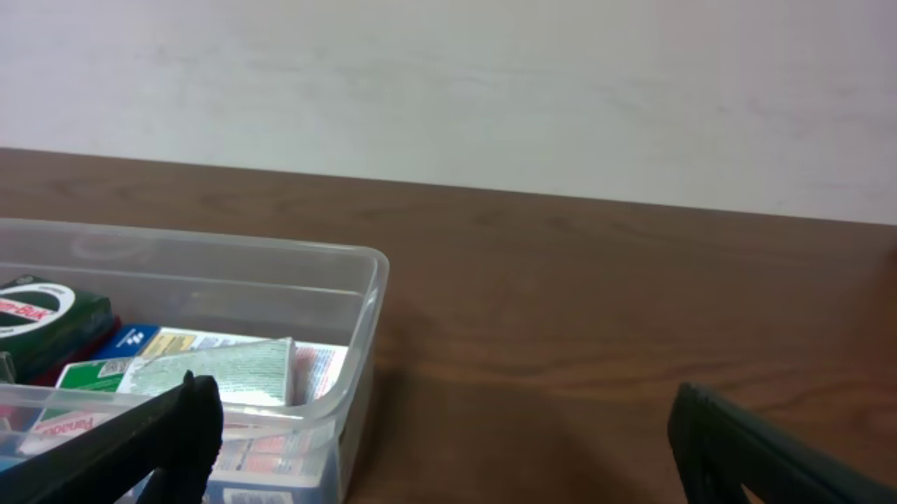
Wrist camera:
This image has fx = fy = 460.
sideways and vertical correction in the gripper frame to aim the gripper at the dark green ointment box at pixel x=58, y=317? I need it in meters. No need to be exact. Left by 0.23 meters / down by 0.07 meters.
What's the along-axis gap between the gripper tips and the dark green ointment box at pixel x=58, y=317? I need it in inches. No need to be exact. 6 inches.
